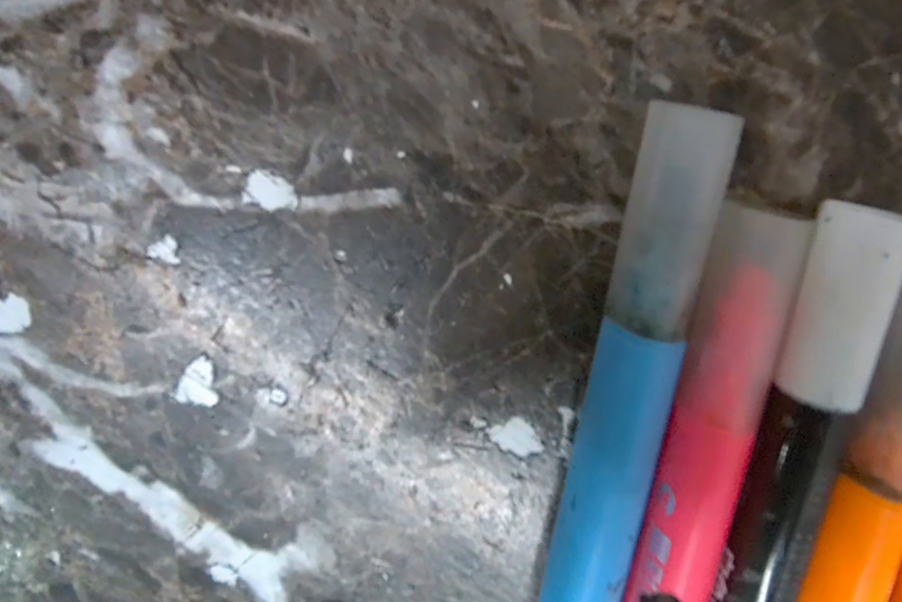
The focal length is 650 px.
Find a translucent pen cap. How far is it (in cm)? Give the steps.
Position in the image: (689, 137)
Edge pixels: (625, 211), (713, 231)
Apparent size = √((713 - 625)² + (231 - 211)²) = 90 px
Real size ≈ 1.6 cm
Distance from the camera = focal length · real size / apparent size = 650 · 1.6 / 90 = 11.6 cm
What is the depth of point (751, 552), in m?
0.12
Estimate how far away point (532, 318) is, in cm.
12.2
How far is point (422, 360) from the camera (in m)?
0.12
